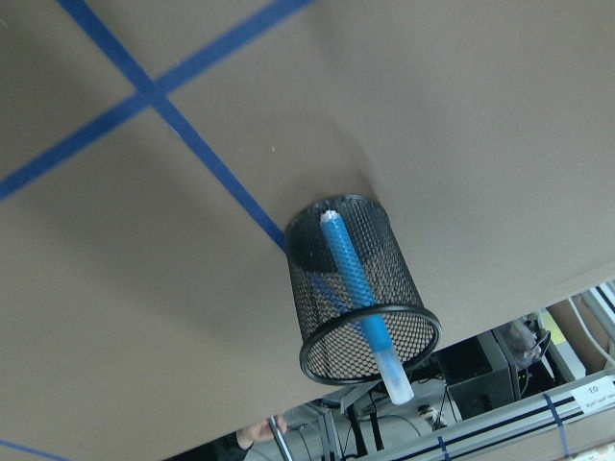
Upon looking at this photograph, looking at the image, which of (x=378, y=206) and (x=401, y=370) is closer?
(x=401, y=370)

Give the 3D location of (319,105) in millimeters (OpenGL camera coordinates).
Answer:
(7, 72, -256)

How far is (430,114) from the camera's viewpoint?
0.900 ft

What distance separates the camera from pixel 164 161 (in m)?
0.265

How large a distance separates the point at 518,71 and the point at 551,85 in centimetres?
2.9

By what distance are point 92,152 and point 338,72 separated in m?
0.146

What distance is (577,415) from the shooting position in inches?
36.38

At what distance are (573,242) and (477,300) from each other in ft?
0.333

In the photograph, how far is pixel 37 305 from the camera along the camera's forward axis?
0.337 meters

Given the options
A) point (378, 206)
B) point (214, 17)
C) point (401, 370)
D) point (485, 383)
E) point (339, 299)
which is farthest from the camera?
point (485, 383)

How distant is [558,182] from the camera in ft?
1.116

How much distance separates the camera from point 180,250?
32.1 centimetres

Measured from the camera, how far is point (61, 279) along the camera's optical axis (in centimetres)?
32.0

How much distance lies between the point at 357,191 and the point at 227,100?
11.3cm

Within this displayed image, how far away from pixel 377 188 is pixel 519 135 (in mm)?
101

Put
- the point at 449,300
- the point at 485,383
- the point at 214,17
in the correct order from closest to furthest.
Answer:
the point at 214,17, the point at 449,300, the point at 485,383

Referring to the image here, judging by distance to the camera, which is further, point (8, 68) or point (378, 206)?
point (378, 206)

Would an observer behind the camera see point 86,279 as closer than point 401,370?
No

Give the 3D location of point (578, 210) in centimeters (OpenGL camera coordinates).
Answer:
(22.5, 1.5, -36.9)

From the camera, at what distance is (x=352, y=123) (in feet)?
0.882

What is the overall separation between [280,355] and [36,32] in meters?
0.349

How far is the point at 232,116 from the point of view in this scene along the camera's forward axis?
0.251m

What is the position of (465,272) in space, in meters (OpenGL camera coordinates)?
(0.144, -0.040, -0.405)
